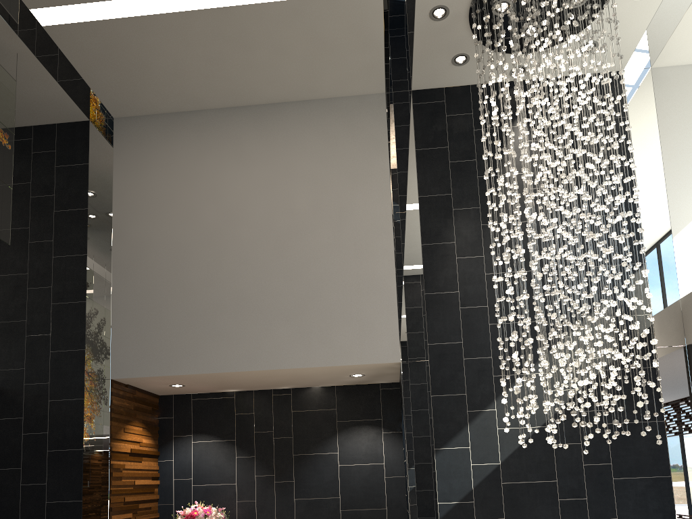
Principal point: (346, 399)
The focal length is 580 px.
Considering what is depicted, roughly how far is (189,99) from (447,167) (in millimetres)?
3028

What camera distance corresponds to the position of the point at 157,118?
685 cm

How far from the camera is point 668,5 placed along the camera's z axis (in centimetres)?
557

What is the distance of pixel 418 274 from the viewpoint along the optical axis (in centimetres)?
633

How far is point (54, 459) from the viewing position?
21.0ft

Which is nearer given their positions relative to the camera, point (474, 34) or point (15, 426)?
point (474, 34)

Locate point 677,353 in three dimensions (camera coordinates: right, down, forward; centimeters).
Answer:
(341, -47, 600)

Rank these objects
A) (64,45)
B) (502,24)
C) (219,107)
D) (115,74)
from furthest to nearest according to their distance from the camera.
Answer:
(219,107) > (115,74) > (64,45) > (502,24)

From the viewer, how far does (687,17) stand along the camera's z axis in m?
5.73

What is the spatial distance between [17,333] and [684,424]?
7267 millimetres

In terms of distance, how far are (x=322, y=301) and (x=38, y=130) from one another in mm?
4067

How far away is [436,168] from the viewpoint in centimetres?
648

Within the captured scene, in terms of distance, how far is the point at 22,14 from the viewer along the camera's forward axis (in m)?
5.35

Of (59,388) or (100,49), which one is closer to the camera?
(100,49)

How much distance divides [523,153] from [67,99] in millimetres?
5061

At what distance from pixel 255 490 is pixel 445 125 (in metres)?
4.90

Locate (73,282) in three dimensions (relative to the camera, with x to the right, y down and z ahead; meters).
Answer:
(-3.11, -1.34, 6.65)

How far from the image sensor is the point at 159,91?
6.47 metres

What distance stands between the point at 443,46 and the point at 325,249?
2362mm

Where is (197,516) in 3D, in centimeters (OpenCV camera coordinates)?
(-176, 139, 691)

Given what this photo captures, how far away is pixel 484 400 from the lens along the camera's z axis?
6.09 metres

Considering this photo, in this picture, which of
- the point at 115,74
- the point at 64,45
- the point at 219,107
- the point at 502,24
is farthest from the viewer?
the point at 219,107

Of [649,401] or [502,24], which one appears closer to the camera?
[502,24]
